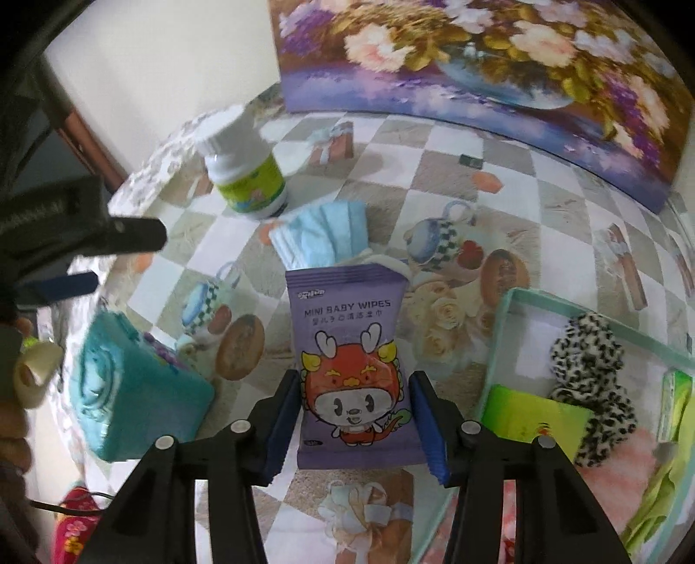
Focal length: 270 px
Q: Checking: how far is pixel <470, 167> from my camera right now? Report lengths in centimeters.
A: The depth is 22.4 centimeters.
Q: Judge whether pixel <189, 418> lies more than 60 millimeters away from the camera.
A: yes
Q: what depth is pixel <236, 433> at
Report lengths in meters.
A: 0.072 meters from the camera.
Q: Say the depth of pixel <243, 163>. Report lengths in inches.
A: Approximately 7.0 inches.
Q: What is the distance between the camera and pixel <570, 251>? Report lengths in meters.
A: Maybe 0.171 meters.
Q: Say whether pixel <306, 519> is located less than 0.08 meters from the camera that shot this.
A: no
